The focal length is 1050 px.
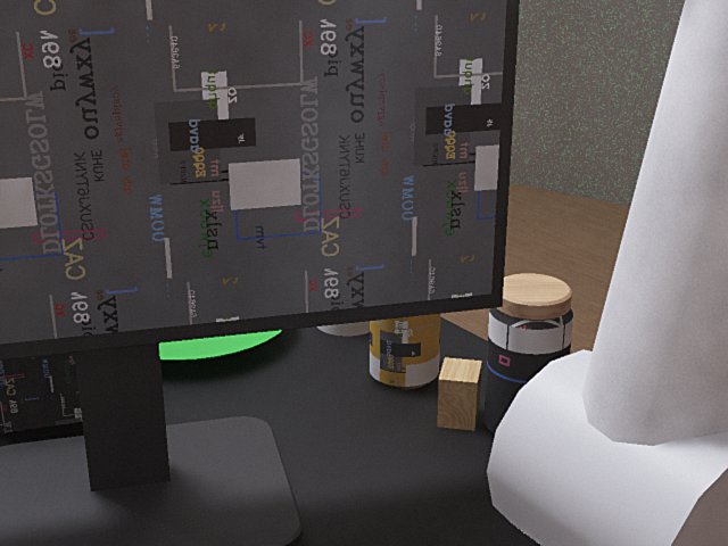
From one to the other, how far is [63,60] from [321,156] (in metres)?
0.166

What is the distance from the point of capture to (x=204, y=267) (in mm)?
677

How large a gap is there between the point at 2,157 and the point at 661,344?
1.328 ft

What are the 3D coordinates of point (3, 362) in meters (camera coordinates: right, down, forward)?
(-0.274, 0.068, 0.798)

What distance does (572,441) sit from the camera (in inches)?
17.00

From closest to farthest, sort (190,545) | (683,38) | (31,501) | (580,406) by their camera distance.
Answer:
(683,38) → (580,406) → (190,545) → (31,501)

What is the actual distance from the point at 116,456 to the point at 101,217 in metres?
0.179

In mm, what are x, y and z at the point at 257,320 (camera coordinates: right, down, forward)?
(-71, 32, 701)

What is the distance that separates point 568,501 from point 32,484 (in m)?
0.449

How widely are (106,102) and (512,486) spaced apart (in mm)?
337

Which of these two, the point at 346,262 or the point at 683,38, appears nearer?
the point at 683,38

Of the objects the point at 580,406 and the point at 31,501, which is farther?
the point at 31,501

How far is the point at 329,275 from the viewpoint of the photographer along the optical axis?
70.1cm

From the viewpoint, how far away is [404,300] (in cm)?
72.2

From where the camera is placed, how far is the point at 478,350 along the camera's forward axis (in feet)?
3.123

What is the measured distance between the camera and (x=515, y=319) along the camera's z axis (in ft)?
2.517

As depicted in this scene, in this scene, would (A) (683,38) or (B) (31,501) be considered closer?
(A) (683,38)

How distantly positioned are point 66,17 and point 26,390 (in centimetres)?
33.1

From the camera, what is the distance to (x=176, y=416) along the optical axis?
0.844m

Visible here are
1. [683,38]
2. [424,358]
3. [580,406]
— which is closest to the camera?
[683,38]

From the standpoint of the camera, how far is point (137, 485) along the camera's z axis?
73.7 cm

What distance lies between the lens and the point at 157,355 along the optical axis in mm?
704

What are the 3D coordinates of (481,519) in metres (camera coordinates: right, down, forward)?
(0.081, 0.169, 0.718)
